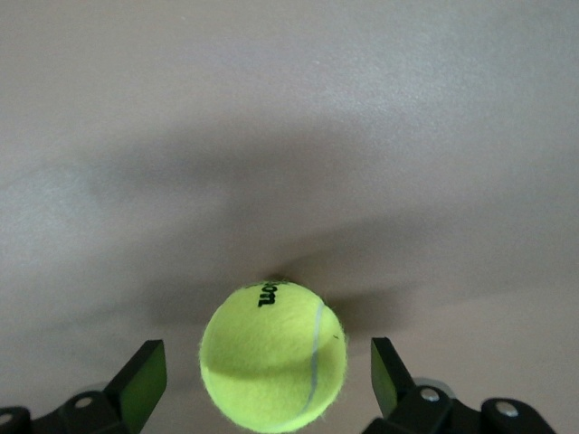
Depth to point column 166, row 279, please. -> around 0.200 meters
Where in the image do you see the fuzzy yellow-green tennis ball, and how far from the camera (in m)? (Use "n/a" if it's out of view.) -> column 273, row 355, 0.144 meters
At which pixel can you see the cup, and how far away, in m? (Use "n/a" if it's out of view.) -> n/a
